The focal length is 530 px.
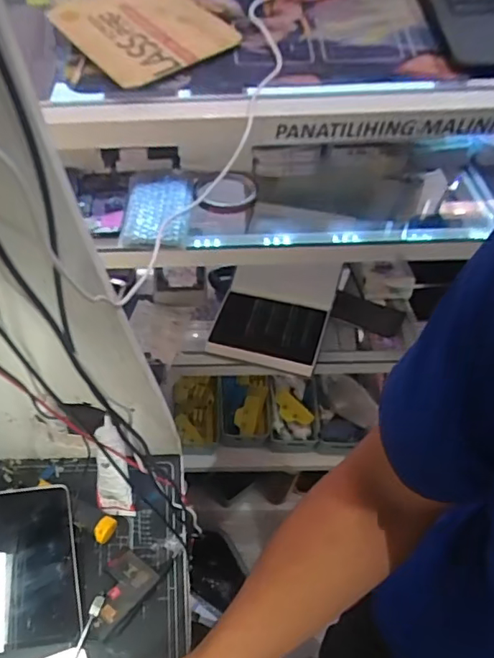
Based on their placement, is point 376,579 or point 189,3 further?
point 189,3

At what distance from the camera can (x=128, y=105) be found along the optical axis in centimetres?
56.6

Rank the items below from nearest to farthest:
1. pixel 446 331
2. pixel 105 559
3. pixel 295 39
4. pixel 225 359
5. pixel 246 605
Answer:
pixel 446 331
pixel 246 605
pixel 105 559
pixel 295 39
pixel 225 359

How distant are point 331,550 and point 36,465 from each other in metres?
0.390

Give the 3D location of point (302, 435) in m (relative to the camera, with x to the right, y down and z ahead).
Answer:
(0.114, 0.239, 1.146)

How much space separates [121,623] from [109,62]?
575mm

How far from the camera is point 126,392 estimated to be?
520 millimetres

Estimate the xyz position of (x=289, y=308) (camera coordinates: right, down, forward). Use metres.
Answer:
(0.067, -0.020, 1.029)

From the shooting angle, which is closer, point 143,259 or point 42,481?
point 42,481

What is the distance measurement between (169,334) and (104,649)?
0.587 metres

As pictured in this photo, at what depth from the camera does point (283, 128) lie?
1.891 feet

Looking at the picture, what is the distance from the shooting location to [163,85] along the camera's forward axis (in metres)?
0.584

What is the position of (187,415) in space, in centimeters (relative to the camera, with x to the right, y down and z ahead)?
(-13.8, 20.3, 116.9)

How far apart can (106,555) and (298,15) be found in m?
0.619

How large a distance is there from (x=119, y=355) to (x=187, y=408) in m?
0.713

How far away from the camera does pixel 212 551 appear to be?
3.118ft

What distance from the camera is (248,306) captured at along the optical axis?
1027 millimetres

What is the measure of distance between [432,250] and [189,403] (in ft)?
1.929

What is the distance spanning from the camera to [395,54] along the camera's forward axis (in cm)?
65.2

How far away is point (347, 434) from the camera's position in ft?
3.729

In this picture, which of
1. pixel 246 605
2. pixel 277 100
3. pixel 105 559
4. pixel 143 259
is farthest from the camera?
pixel 143 259

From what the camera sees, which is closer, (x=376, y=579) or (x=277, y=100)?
(x=376, y=579)

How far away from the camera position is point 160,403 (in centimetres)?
54.6
